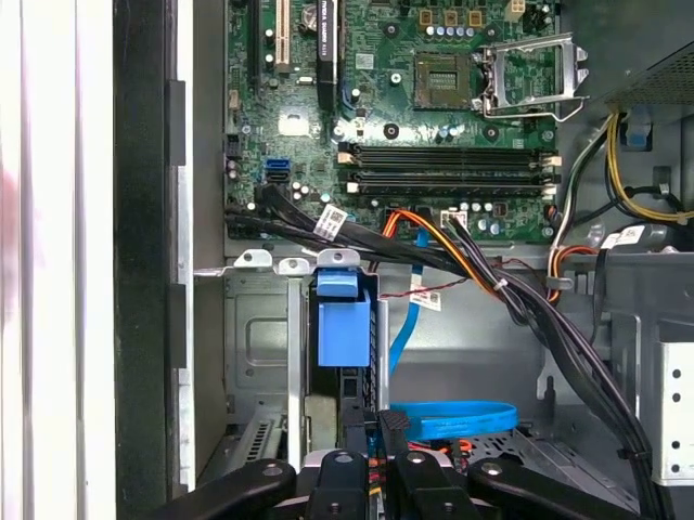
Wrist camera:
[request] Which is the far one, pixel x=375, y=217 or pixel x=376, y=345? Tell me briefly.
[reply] Pixel x=375, y=217 is further.
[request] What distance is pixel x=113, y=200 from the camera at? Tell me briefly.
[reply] Around 15.4 centimeters.
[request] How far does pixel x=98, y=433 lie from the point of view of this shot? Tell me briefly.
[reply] 32.8 centimeters.
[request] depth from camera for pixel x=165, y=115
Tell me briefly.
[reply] I'd say 15.6 centimeters.
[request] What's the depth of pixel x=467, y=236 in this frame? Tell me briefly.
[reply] That's 27.3 centimeters.
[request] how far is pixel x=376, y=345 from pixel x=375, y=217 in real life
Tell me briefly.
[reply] They're about 14.5 centimeters apart.
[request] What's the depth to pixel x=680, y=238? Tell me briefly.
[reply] About 30.9 centimeters from the camera.
